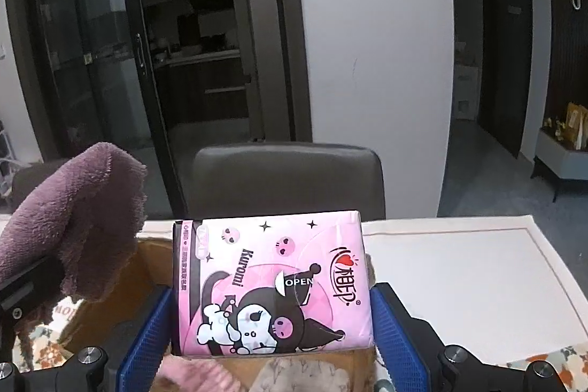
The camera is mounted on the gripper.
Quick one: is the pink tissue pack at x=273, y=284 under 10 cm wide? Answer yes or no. Yes.
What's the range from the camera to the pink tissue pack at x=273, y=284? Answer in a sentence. From where the picture was taken, the pink tissue pack at x=273, y=284 is about 11.3 cm away.
